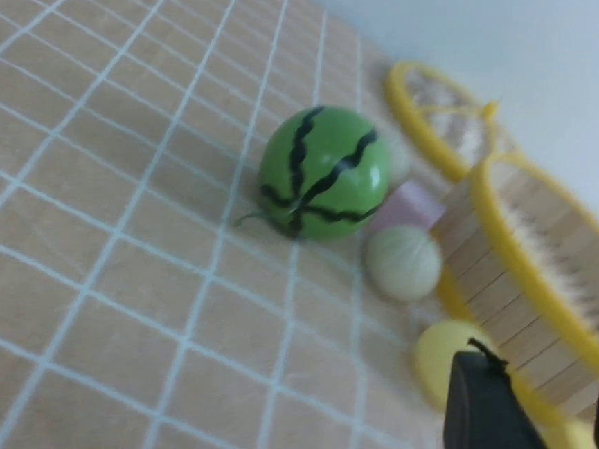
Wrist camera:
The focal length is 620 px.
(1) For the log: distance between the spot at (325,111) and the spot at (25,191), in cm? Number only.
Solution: 16.0
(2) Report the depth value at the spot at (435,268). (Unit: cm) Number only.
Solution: 40.3
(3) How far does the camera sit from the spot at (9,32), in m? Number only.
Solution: 0.346
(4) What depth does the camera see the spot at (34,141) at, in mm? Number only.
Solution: 299
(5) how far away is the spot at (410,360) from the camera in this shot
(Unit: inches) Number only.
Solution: 14.5
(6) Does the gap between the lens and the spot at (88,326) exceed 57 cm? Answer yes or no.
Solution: No
